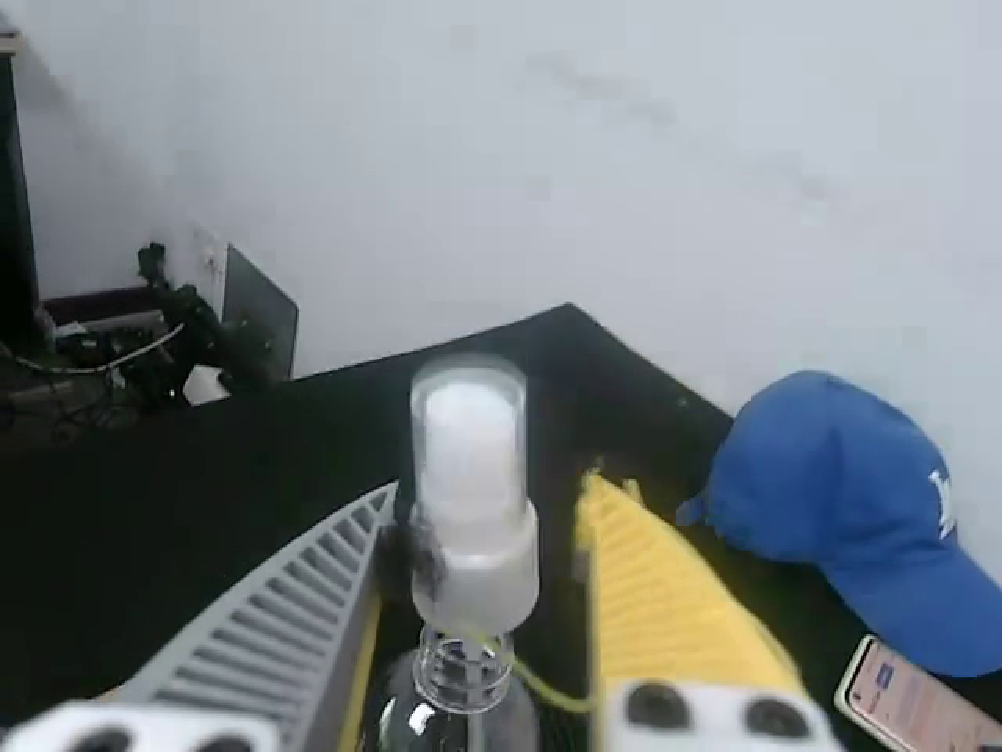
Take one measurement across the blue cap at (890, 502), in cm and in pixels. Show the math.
Physical span: about 14.3 cm
Edges: (838, 591), (928, 439)
Apparent span = sqrt((928 - 838)^2 + (591 - 439)^2) = 177 px
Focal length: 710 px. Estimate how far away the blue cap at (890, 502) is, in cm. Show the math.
Distance = focal length * physical span / apparent span = 710 * 14.3 / 177 = 57.4 cm
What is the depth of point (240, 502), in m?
0.520
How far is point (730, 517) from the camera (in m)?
0.600
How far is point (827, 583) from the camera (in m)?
0.579
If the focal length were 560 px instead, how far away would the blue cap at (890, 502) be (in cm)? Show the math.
Distance = focal length * physical span / apparent span = 560 * 14.3 / 177 = 45.2 cm
